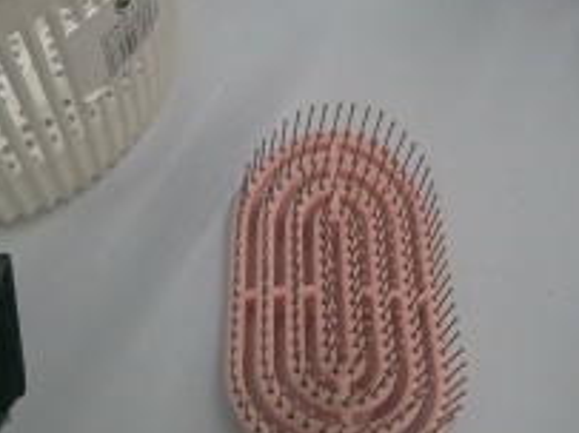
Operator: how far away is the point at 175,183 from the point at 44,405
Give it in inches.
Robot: 3.7 inches
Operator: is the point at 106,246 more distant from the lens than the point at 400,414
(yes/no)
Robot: yes
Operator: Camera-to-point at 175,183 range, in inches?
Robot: 9.5 inches
